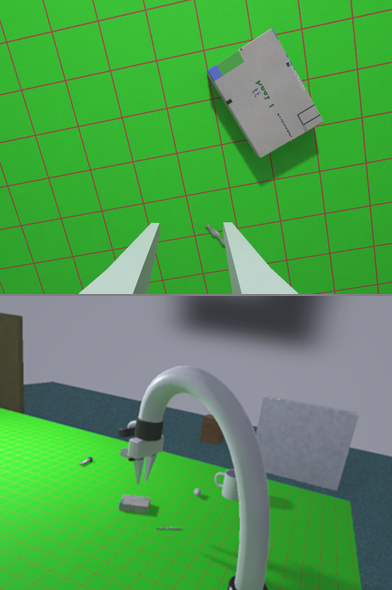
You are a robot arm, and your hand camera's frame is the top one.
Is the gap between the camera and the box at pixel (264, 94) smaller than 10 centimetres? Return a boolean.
false
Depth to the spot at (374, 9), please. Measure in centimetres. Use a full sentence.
The spot at (374, 9) sits 21.9 centimetres from the camera.
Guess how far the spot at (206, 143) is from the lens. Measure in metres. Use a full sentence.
Relative to the camera, the spot at (206, 143) sits at a depth of 0.243 metres.
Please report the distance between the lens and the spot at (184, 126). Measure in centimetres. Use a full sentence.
In camera coordinates, the spot at (184, 126) has a depth of 24.1 centimetres.
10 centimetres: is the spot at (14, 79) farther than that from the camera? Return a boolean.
true
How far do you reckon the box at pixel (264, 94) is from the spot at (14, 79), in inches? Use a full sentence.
A straight line from the box at pixel (264, 94) to the spot at (14, 79) would be 9.0 inches long.
